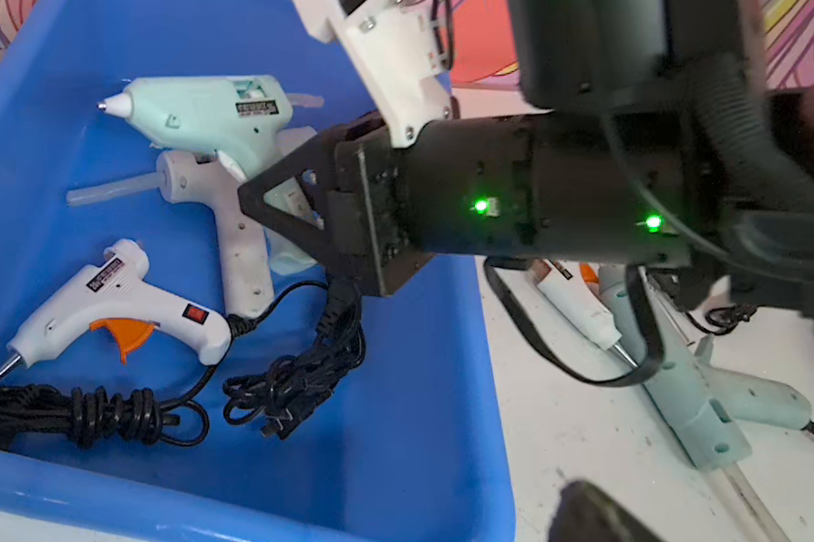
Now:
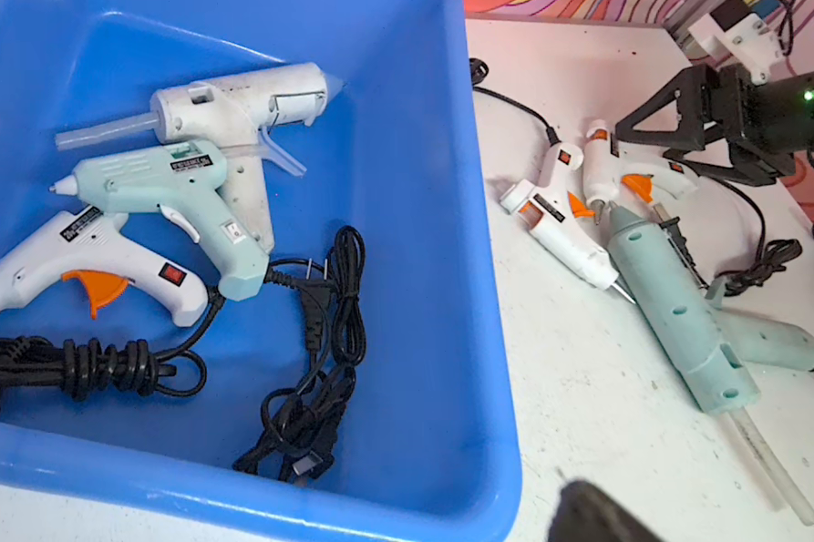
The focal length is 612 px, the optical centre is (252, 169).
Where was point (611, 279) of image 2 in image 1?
[613, 338]
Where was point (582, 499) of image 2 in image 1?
on the gripper
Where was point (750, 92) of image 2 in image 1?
hidden
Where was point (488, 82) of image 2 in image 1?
hidden
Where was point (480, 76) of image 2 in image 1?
hidden
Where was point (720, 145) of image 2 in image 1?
hidden
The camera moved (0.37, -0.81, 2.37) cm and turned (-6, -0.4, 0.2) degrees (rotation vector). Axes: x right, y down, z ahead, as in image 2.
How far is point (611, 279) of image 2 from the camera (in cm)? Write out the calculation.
Same point in image 1: (613, 338)
Lens distortion: small, but non-square pixels can throw off triangulation
Depth ≈ 49.6 cm
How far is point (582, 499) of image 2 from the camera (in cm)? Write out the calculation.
Same point in image 1: it moves with the camera, so can't triangulate
Depth ≈ 8.9 cm
